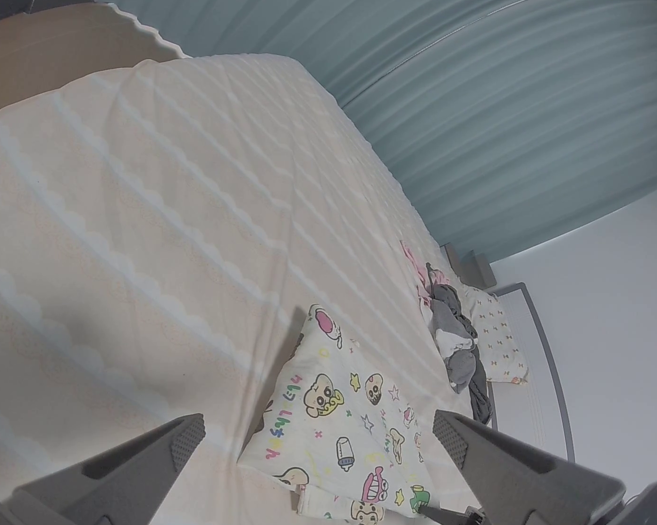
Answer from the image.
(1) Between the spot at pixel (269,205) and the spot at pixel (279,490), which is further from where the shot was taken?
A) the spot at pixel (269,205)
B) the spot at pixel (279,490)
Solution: A)
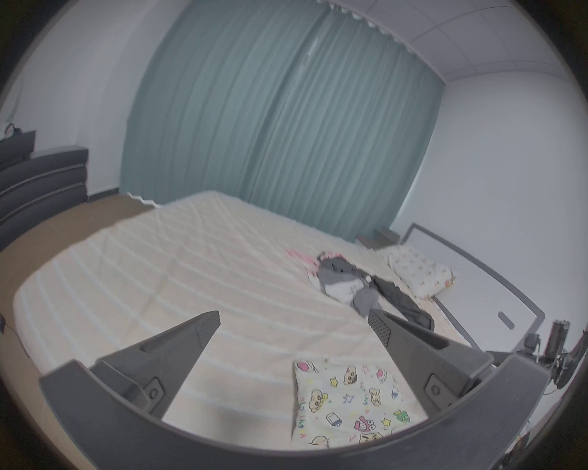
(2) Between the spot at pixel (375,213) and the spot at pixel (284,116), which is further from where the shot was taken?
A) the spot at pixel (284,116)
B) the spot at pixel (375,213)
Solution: B)
